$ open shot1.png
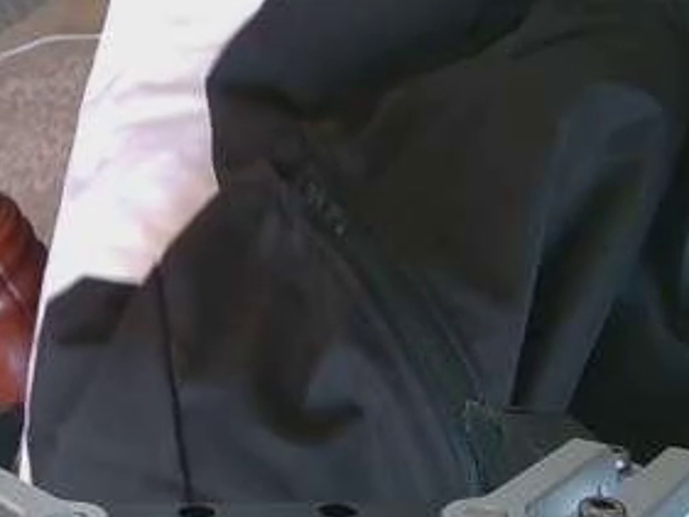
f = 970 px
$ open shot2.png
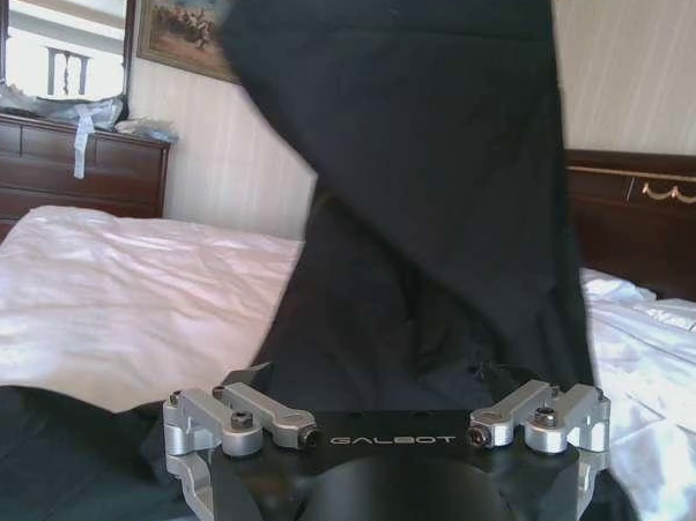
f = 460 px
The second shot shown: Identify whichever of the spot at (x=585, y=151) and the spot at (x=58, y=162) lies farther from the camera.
the spot at (x=58, y=162)
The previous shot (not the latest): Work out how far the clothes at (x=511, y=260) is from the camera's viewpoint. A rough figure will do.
around 0.32 m
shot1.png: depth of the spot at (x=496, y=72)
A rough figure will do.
around 0.40 m
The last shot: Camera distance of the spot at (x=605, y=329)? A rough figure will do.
around 1.01 m
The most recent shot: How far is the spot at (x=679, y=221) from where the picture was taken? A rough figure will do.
around 1.70 m
